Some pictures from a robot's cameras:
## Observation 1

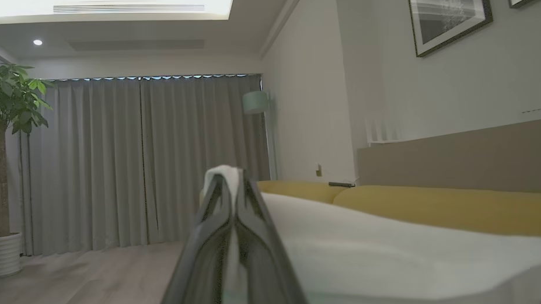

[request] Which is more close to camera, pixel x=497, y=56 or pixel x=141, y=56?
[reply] pixel x=497, y=56
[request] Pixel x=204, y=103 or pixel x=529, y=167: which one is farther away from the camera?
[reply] pixel x=204, y=103
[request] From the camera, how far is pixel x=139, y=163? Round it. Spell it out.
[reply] three hundred twenty-nine centimetres
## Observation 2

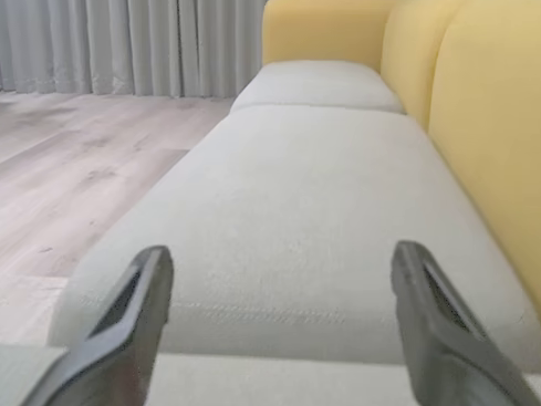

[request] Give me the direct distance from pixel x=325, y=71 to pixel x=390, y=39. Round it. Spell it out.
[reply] thirty-six centimetres
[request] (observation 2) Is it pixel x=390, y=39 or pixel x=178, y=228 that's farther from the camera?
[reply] pixel x=390, y=39
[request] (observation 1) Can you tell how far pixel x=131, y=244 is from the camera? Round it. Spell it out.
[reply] three hundred seventeen centimetres
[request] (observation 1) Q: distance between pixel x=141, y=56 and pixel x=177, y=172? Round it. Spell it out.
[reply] one hundred fifty-three centimetres
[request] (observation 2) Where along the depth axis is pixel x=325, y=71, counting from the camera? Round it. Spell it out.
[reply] two hundred twenty-four centimetres
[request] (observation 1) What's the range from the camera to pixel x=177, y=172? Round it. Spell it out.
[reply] three hundred forty-one centimetres
